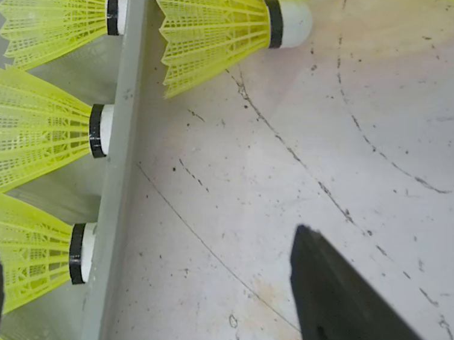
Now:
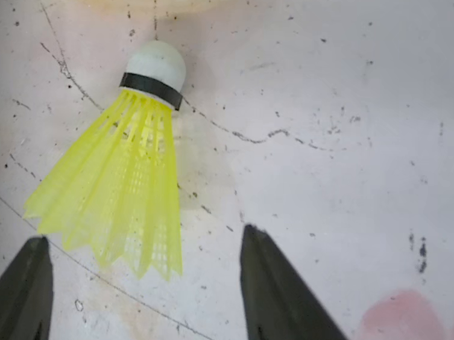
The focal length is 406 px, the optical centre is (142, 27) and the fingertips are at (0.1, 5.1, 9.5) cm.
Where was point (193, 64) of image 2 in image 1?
[376, 105]
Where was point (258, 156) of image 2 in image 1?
[442, 206]
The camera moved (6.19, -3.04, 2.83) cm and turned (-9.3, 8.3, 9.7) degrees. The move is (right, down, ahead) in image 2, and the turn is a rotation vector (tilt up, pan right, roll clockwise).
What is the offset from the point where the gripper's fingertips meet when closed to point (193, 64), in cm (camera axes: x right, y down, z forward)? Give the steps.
Same point in image 1: (376, 105)
Lens distortion: small
With the camera's turn undone = (376, 105) rotated by (9.3, -8.3, -9.7) degrees = (305, 3)
Shift in x = 305 − 193 = 112 px
Pixels from centre = 305 − 142 = 163 px
Depth = (focal length × move right − pixels from centre × move ahead) / shift = (406 × 6.19 − 163 × 2.83) / 112 = (2513.14 − 461.29) / 112 = 2051.85 / 112 = 18.3 cm
Right of the camera ≈ 2.3 cm
Down from the camera ≈ 1.5 cm
Offset = (right, down, depth) − fingertips = (2.3, 1.5, 18.3) − (0.1, 5.1, 9.5) = (2.2, -3.6, 8.8) cm
Between the fingers? no
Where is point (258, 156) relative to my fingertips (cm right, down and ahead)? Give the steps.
Same point in image 1: (442, 206)
Lens distortion: small
With the camera's turn undone = (442, 206) rotated by (9.3, -8.3, -9.7) degrees = (366, 80)
Shift in x = 366 − 258 = 108 px
Pixels from centre = 366 − 142 = 224 px
Depth = (focal length × move right − pixels from centre × move ahead) / shift = (406 × 6.19 − 224 × 2.83) / 108 = (2513.14 − 633.92) / 108 = 1879.22 / 108 = 17.4 cm
Right of the camera ≈ 5.0 cm
Down from the camera ≈ 5.1 cm
Offset = (right, down, depth) − fingertips = (5.0, 5.1, 17.4) − (0.1, 5.1, 9.5) = (4.9, 0.0, 7.9) cm
Between the fingers? no
